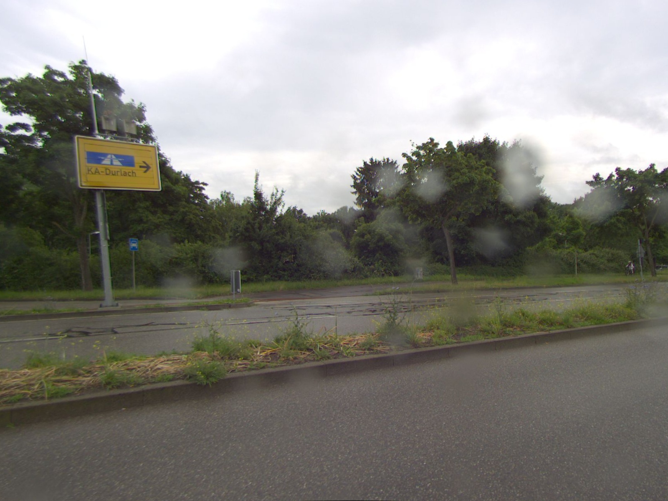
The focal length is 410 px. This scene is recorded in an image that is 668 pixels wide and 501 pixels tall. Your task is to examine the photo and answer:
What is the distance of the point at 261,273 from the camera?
88.5 feet

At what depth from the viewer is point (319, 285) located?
2642 cm

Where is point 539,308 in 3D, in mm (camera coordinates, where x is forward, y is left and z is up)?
(8022, -4122, -1114)

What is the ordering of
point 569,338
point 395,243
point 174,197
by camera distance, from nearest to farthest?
point 569,338 → point 174,197 → point 395,243

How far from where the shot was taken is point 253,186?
27.3 m

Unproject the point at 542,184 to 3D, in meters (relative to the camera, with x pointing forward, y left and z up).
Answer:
(37.99, -19.78, 6.00)

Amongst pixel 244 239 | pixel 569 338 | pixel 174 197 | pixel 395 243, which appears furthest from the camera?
pixel 395 243

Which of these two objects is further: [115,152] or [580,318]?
[115,152]

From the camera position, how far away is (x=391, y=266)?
31.8m

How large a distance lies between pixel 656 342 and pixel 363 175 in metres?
55.0

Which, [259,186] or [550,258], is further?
[550,258]

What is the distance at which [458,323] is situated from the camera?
6966mm

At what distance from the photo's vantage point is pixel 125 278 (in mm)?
25988

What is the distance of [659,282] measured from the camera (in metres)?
10.00

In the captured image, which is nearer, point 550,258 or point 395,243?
point 395,243

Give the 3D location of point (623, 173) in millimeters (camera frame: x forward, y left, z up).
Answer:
(36100, -26284, 6757)

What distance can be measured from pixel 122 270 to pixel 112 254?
3.89ft

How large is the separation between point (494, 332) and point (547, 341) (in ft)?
3.45

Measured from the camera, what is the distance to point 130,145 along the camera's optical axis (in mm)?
12953

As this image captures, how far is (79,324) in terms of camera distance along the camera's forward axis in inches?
371

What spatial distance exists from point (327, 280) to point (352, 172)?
3604 centimetres

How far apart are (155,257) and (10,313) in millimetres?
15750

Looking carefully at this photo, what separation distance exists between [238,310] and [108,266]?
1800cm
